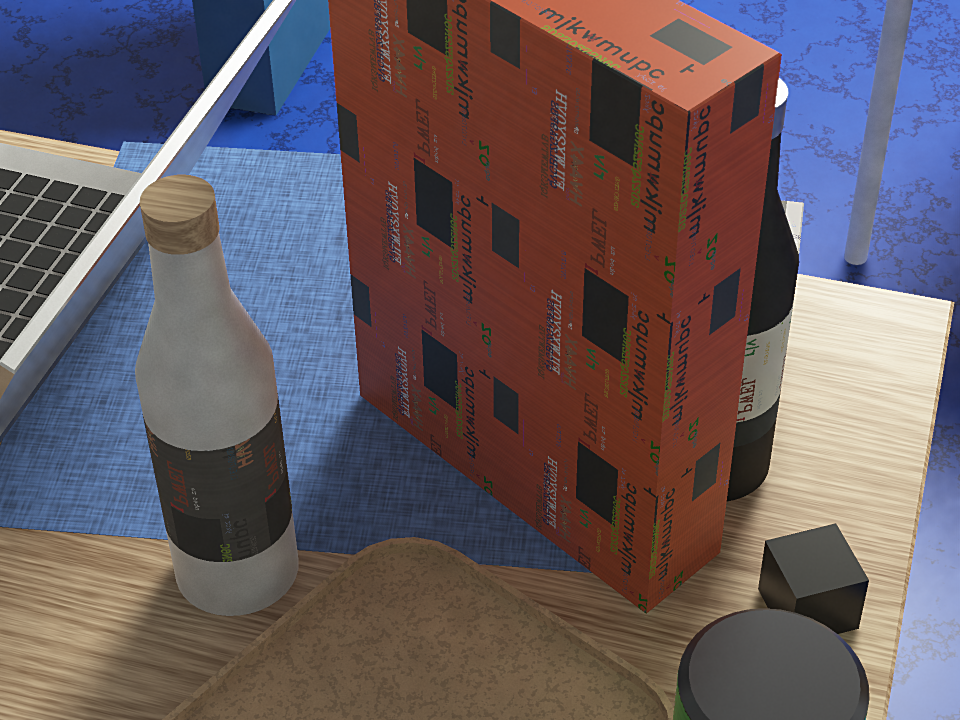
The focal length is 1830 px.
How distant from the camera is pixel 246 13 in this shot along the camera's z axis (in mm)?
2334

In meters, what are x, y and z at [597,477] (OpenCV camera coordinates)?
(0.054, 0.054, 0.840)

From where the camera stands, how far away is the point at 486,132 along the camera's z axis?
2.513 ft

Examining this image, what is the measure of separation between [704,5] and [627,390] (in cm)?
192.4

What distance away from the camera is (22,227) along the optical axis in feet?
3.480

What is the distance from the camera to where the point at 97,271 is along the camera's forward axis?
0.836m

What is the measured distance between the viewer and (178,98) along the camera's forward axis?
2.473m

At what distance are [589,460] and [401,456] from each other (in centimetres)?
14.1

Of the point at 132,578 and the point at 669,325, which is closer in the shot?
the point at 669,325

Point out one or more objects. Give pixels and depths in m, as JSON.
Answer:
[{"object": "bottle", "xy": [211, 414], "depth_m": 0.778}]

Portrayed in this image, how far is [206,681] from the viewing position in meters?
0.833

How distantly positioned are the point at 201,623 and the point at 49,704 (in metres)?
0.079

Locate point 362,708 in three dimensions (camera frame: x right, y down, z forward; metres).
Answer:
(-0.053, 0.158, 0.830)

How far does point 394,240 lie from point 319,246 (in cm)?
20.5

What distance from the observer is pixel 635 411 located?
2.589 feet

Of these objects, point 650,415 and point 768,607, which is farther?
point 768,607

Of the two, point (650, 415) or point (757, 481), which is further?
point (757, 481)

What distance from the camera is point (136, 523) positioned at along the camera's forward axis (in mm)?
915
